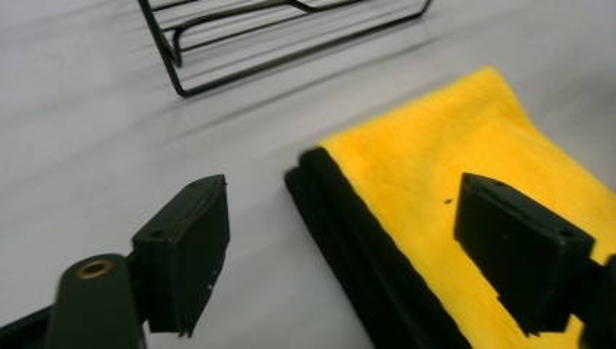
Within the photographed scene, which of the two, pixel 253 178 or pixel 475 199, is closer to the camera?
pixel 475 199

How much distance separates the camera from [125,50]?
0.663 feet

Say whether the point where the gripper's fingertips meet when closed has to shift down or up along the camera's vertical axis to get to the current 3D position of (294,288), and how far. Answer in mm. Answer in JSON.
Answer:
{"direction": "down", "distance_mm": 45}

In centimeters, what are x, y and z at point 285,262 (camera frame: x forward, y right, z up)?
(15.1, -1.1, -4.2)

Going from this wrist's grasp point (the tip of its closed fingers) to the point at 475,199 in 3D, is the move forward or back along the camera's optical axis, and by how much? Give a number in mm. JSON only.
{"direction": "back", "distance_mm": 26}

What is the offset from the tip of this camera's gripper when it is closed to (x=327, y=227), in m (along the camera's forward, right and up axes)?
(0.040, 0.000, -0.018)

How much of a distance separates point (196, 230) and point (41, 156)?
0.145 meters

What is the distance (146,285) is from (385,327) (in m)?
0.105

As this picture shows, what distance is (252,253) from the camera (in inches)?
5.95

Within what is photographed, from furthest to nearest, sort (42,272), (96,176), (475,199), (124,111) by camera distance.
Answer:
1. (124,111)
2. (96,176)
3. (42,272)
4. (475,199)

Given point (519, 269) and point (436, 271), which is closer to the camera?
point (519, 269)

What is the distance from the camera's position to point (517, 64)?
240 mm

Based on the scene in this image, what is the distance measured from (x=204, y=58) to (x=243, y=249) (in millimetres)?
130

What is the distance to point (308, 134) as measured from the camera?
187mm

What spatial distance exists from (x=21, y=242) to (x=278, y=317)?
12.1 centimetres

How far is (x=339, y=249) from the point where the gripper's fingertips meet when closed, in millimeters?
46

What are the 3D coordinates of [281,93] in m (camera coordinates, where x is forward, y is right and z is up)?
(0.200, -0.017, 0.051)

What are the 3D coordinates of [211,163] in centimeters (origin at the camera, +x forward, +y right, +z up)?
(17.1, -5.3, 0.6)

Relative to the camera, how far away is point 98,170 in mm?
162

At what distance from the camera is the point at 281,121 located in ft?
0.622

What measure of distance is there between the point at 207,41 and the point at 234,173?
0.344 ft

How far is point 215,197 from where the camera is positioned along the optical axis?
86mm

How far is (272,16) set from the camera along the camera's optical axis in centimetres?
23.3

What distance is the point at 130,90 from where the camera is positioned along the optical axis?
18.8 cm

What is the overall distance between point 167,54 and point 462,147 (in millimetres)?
165

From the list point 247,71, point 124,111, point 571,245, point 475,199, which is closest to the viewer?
point 571,245

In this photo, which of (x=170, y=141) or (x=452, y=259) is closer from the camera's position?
(x=452, y=259)
